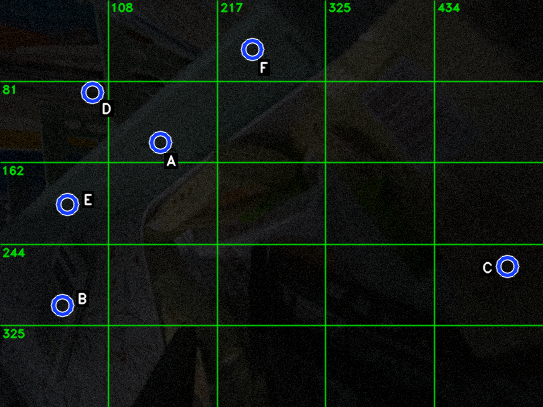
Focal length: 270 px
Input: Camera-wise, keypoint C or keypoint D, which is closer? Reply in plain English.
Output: Keypoint C sits closer.
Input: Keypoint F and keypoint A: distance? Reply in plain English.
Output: Somewhere around 2.5 inches.
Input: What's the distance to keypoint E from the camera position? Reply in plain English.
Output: Maybe 6.7 inches.
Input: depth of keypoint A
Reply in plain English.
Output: 4.8 inches.
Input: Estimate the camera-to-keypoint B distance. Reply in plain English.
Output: Somewhere near 11.7 inches.
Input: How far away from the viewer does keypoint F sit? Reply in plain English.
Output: Keypoint F sits about 3.2 inches away.
